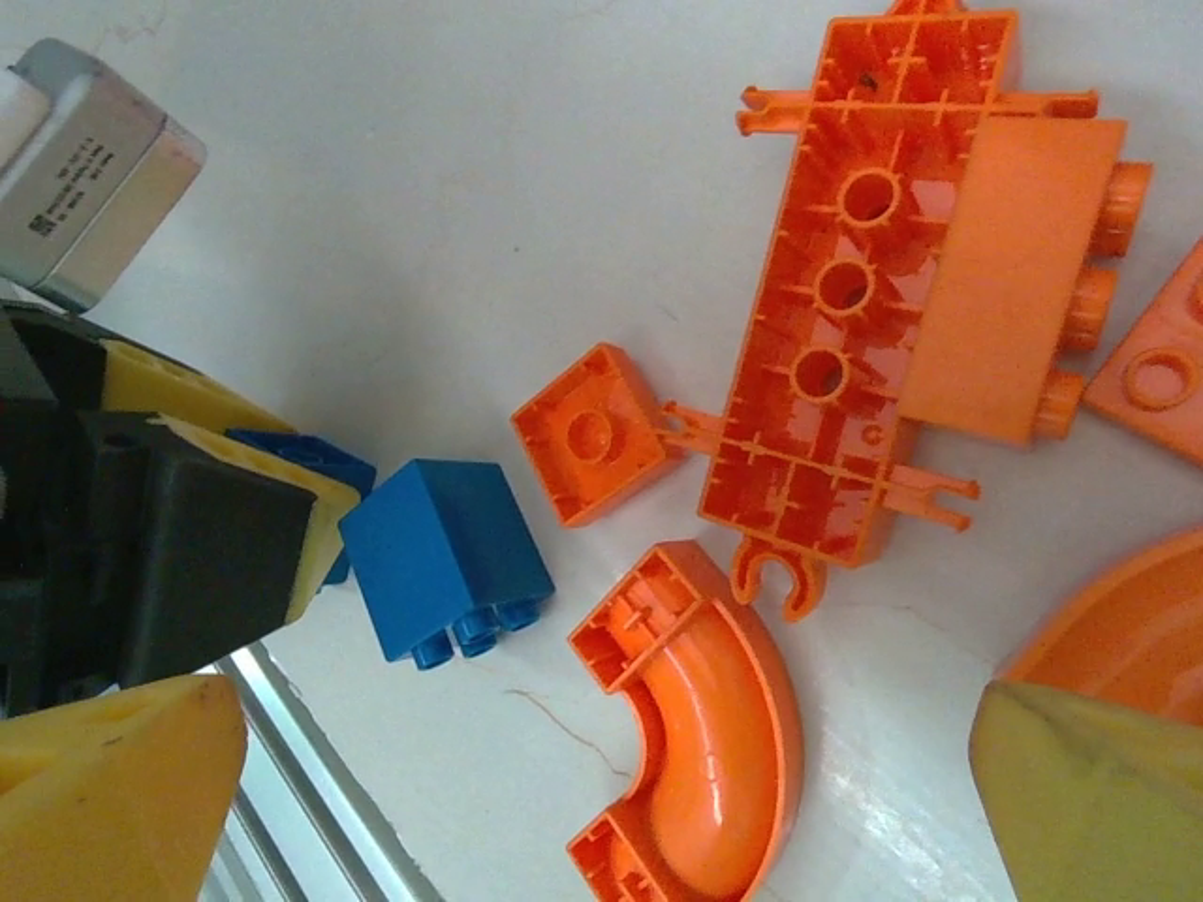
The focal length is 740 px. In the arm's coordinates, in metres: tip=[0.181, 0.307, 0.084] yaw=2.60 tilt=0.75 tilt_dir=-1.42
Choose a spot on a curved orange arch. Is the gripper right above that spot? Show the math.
Curved orange arch: pixel (705, 743)
Where the gripper would land: (770, 641)
Error right in the picture: about -0.013 m
Error up in the picture: about -0.021 m
Picture right, in the arm's axes = (cos(yaw), sin(yaw)) = (cos(2.60), sin(2.60)) = (-0.857, 0.516)
Picture up, in the arm's axes = (-sin(yaw), cos(yaw)) = (-0.516, -0.857)
Move = error right * picture right + error up * picture up = -0.013 * (-0.857, 0.516) + (-0.021) * (-0.516, -0.857) = (0.022, 0.011) m
New position = tip + move = (0.181, 0.307) + (0.022, 0.011) = (0.203, 0.318) m
Distance to move = sqrt(0.022^2 + 0.011^2) = 0.025 m
Lined up (within 0.02 m)? 0.025 >= 0.02, so no
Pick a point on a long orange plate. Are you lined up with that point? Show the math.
Long orange plate: pixel (865, 301)
Where the gripper would land: (770, 641)
Error right in the picture: about 0.023 m
Error up in the picture: about 0.063 m
Picture right, in the arm's axes = (cos(yaw), sin(yaw)) = (cos(2.60), sin(2.60)) = (-0.857, 0.516)
Picture up, in the arm's axes = (-sin(yaw), cos(yaw)) = (-0.516, -0.857)
Move = error right * picture right + error up * picture up = 0.023 * (-0.857, 0.516) + 0.063 * (-0.516, -0.857) = (-0.052, -0.042) m
New position = tip + move = (0.181, 0.307) + (-0.052, -0.042) = (0.129, 0.265) m
Distance to move = sqrt((-0.052)^2 + (-0.042)^2) = 0.067 m
Lined up (within 0.02 m)? 0.067 >= 0.02, so no
